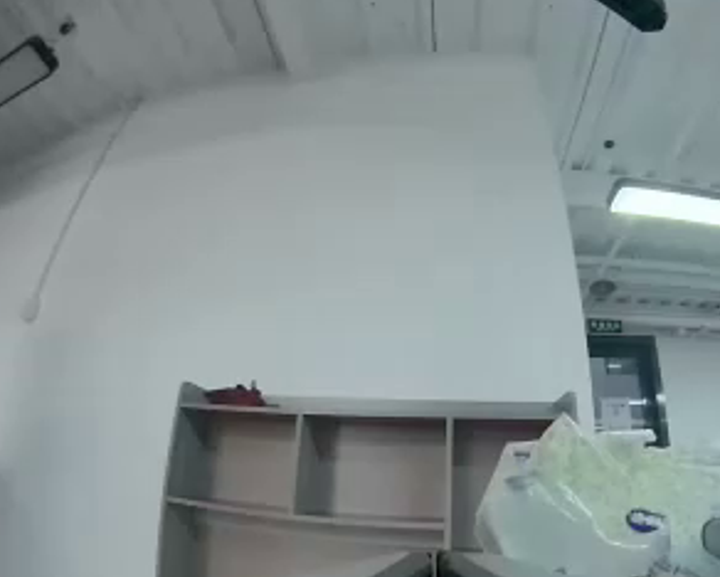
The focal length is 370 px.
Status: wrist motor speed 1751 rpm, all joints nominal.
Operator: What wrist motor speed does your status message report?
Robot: The wrist motor speed is reported as 1751 rpm.
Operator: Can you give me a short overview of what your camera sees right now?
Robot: I'm looking up at a plain white wall under a pale ceiling, with a grey shelving unit standing against it. A small dark red item rests on top of the unit, and a crumpled translucent plastic item is close to me on the right. Further back on the right there are a lit ceiling light and a dark-framed door.
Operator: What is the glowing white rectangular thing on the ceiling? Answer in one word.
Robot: Light
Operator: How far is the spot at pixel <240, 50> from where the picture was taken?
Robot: 1869 millimetres
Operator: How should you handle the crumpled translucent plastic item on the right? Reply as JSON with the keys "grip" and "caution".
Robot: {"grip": "pinch a gathered fold gently", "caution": "the thin plastic may slip or tear, so lift it slowly"}
